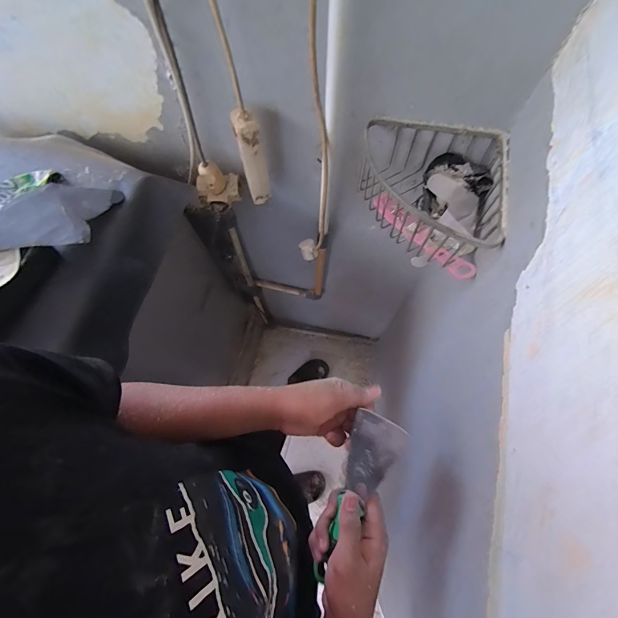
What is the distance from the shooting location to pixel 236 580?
252 millimetres

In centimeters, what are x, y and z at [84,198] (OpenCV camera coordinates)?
(-36.6, -18.1, 53.8)

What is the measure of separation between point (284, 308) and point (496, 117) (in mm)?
994

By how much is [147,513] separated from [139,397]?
0.724ft

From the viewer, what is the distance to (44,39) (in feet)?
1.669

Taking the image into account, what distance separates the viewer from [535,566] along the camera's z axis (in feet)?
0.789

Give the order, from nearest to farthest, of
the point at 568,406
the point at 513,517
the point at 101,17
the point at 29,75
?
the point at 568,406
the point at 513,517
the point at 101,17
the point at 29,75

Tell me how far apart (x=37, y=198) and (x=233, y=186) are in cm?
31.9

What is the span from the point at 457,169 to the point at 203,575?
1.980 feet

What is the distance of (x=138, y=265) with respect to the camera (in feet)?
1.856

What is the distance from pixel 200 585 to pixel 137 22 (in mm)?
633

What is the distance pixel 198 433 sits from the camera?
401mm

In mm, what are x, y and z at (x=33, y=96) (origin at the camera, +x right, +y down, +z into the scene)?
(-521, -403, 623)

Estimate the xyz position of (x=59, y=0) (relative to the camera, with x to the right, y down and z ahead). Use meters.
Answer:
(-0.332, -0.411, 0.438)

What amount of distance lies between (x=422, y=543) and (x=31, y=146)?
95.1 cm

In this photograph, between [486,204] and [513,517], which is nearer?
[513,517]

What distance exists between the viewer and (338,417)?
42.7 cm

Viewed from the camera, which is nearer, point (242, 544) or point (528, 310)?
point (242, 544)

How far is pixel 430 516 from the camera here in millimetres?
455

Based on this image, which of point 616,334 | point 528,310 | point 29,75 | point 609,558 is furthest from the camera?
point 29,75

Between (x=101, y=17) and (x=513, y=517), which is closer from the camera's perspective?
(x=513, y=517)

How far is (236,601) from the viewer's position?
0.792 feet

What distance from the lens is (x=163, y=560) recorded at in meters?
0.204
